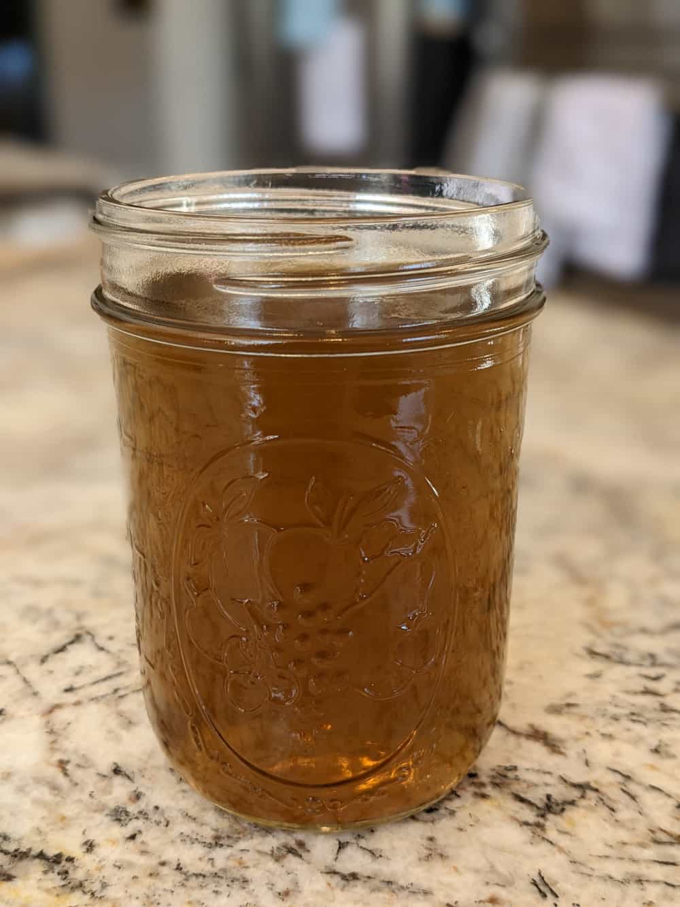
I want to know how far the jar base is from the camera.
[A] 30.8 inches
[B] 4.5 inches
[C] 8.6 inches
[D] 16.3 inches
C
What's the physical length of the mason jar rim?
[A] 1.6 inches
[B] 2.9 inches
B
